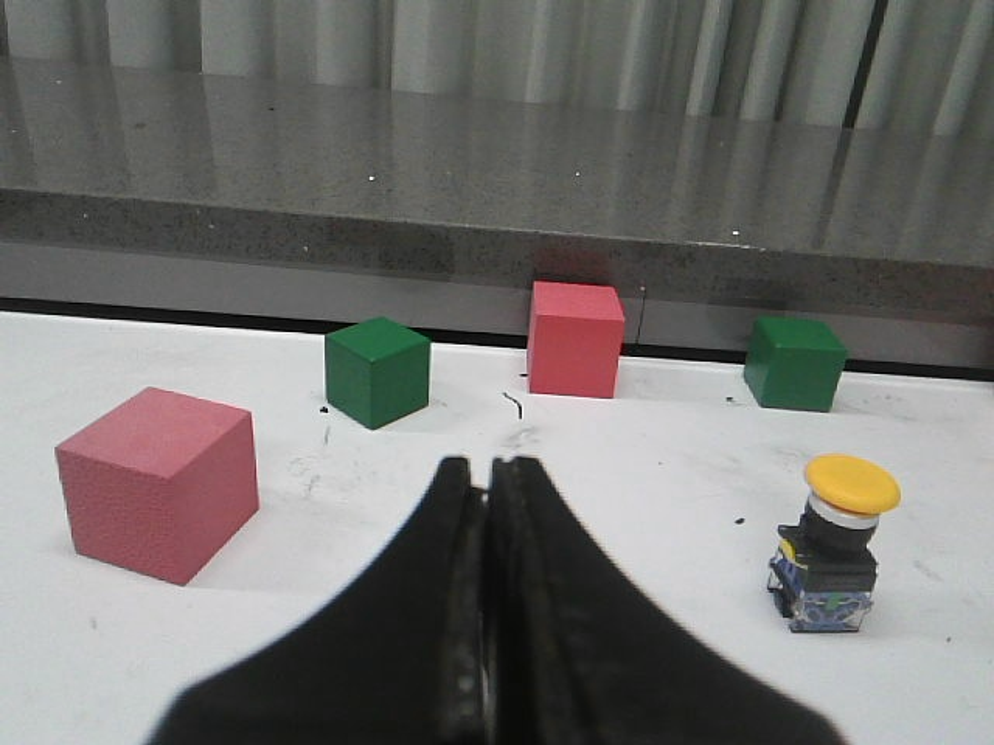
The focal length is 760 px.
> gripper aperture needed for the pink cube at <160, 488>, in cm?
9.4 cm wide.
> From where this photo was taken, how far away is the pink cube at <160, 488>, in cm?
Somewhere near 32.2 cm.
